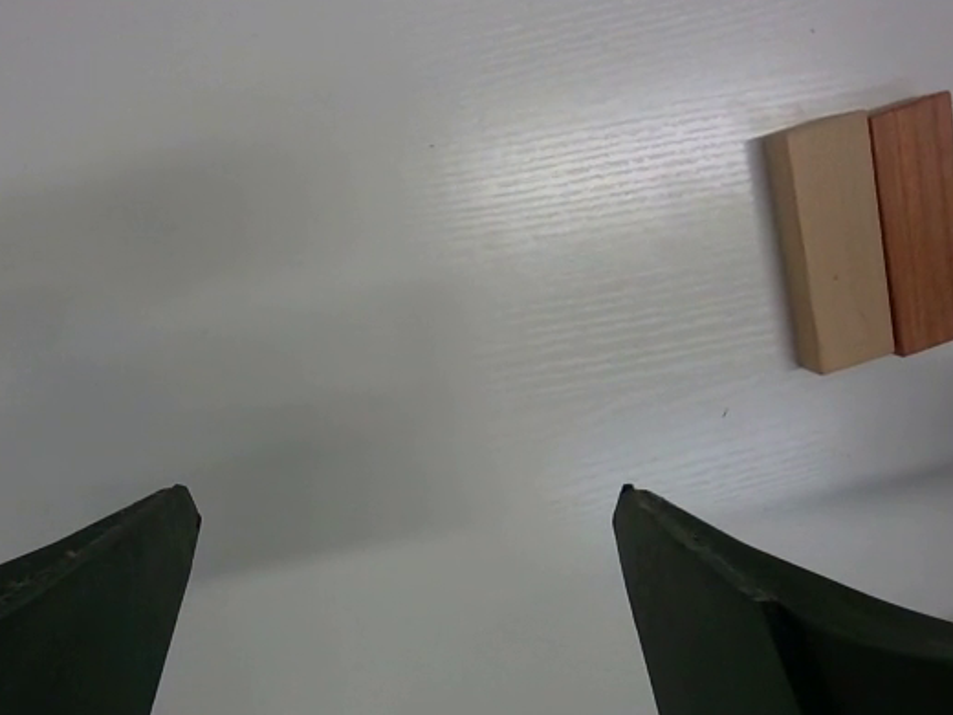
How much left-right adjustment before the fingers are lined up with the reddish-brown bar at (913, 136)?
A. left by 7 inches
B. right by 7 inches
-> B
